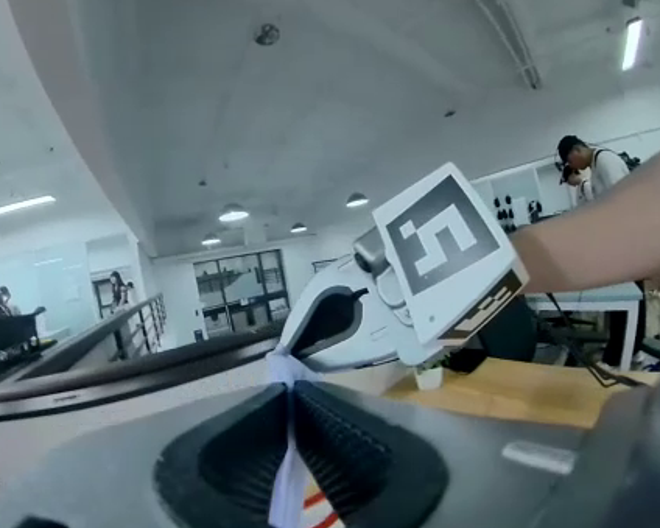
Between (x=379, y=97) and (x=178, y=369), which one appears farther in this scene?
(x=379, y=97)

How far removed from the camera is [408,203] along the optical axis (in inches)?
5.81

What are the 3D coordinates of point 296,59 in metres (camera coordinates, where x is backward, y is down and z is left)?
(-2.313, -2.469, 0.299)

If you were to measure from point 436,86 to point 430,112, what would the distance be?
801 mm

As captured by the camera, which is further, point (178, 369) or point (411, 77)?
point (411, 77)

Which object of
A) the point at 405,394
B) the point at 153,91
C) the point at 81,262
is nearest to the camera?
the point at 405,394

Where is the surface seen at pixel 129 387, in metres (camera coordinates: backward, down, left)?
(-0.271, 0.206, 0.319)

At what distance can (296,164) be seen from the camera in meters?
5.012

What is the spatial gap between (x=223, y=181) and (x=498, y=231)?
5.430 metres

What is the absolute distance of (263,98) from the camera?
9.275ft

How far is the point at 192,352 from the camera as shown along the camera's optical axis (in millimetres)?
402

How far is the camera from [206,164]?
3861 millimetres

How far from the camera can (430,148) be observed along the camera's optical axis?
16.364 feet

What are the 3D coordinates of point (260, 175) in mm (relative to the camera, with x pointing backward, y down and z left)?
(-4990, -2040, 1521)

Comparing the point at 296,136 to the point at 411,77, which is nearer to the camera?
the point at 411,77

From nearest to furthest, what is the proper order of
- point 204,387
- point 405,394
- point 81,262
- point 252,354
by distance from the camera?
1. point 204,387
2. point 252,354
3. point 405,394
4. point 81,262

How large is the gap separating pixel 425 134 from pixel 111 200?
5.762 meters

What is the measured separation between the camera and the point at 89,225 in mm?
3013

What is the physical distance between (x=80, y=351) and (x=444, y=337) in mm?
1186

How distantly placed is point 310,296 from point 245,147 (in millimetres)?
4413

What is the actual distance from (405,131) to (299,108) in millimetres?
2533

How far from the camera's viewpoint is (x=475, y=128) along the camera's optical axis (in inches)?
162.86

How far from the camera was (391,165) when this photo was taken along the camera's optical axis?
5.824 meters
